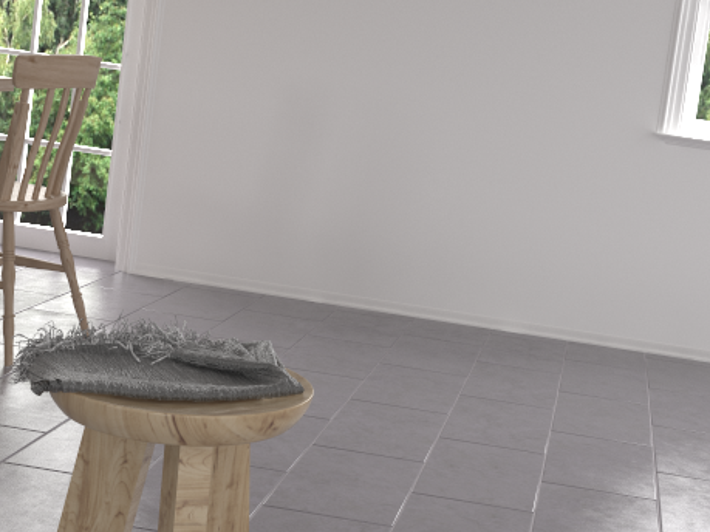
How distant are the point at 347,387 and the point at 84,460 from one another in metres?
1.97

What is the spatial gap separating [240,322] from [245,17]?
125 centimetres

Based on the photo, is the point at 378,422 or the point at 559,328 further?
the point at 559,328

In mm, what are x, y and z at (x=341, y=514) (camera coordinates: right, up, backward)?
(-28, -559, -3152)

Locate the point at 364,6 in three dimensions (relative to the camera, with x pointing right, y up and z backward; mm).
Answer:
(36, 1010, -5331)

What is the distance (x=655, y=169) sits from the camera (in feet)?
17.1

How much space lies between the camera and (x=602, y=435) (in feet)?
13.3

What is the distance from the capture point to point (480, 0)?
5242 mm

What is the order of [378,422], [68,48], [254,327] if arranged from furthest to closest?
[68,48] → [254,327] → [378,422]

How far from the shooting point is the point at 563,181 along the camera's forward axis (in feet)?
17.3

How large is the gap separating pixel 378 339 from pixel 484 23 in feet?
4.26

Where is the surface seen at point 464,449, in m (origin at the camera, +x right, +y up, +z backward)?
(0.30, -0.50, -3.75)

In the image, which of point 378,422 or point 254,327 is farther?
point 254,327

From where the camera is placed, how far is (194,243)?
18.4ft

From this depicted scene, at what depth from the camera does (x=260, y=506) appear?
3.16m

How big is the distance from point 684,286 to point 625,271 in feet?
0.77

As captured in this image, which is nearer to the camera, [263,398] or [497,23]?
[263,398]

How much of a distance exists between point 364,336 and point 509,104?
1080 mm

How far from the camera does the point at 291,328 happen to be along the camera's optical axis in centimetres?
499

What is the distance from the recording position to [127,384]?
7.19 feet

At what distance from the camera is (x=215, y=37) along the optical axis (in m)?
5.46

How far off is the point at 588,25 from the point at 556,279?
100cm

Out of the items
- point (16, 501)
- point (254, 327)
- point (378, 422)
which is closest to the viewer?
point (16, 501)
